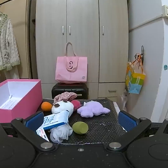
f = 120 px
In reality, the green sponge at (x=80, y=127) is 2.0 inches wide.
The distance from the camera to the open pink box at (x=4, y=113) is 10.6 inches.
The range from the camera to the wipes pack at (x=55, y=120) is 13.3 inches.
